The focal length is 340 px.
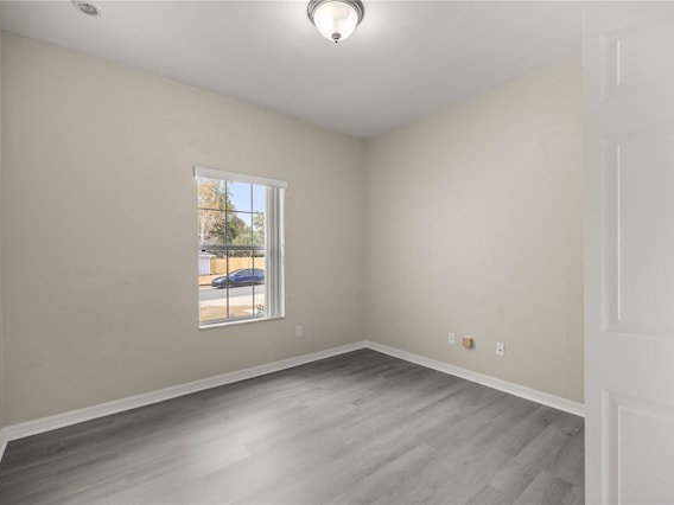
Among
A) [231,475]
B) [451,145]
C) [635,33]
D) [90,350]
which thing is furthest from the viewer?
[451,145]

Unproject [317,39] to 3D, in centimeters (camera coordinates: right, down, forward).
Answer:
(-14, -158, 251)

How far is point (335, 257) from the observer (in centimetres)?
438

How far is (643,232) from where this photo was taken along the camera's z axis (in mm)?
1033

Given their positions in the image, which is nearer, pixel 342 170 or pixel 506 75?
pixel 506 75

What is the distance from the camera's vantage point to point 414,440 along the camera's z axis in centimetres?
232

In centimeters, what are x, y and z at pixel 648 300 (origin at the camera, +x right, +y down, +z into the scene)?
(99, 15, 103)

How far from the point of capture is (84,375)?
277cm

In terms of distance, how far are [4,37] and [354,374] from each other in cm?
397

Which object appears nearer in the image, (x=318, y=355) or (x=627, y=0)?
(x=627, y=0)

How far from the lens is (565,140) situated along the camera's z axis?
2692 mm

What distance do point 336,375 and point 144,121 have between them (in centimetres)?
303

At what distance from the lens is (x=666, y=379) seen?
986 mm

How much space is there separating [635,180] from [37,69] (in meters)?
3.73

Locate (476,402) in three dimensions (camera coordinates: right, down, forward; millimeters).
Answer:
(1216, 1303, 2871)

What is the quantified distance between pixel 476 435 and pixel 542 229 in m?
1.78

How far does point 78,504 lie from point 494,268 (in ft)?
11.1

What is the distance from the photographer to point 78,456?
88.6 inches

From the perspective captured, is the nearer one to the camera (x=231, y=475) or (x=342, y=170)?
(x=231, y=475)

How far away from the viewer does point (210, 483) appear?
76.8 inches

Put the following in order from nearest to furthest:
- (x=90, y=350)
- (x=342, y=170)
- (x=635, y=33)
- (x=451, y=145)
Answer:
1. (x=635, y=33)
2. (x=90, y=350)
3. (x=451, y=145)
4. (x=342, y=170)

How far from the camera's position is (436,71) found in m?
2.89

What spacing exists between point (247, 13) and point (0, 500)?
3166mm
